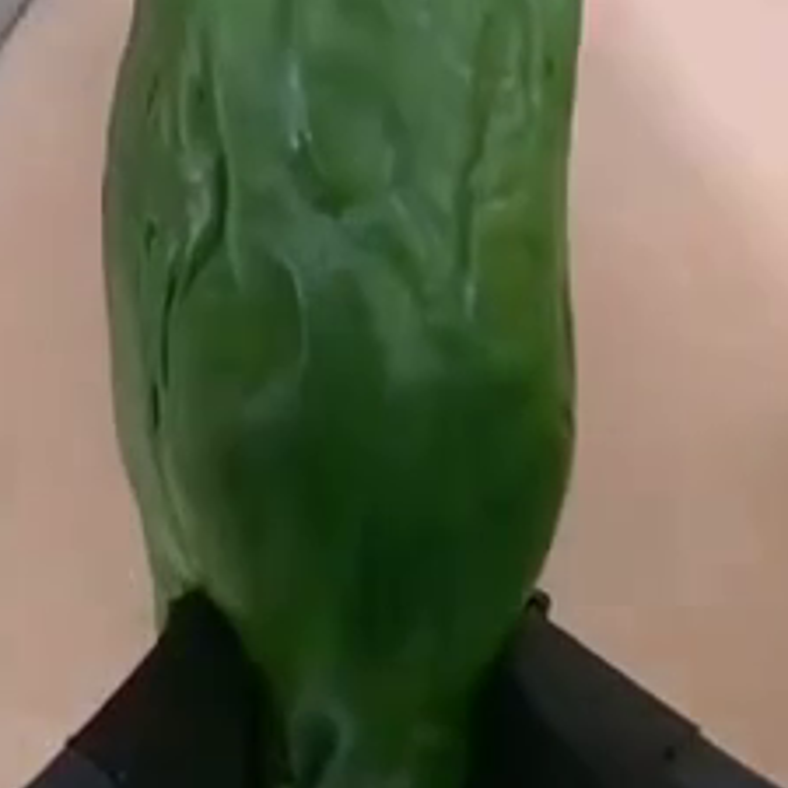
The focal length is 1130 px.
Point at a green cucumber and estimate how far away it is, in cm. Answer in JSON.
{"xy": [344, 278], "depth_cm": 7.8}
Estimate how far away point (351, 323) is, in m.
0.078
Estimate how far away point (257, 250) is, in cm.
8.0
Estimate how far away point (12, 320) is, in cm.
15.5
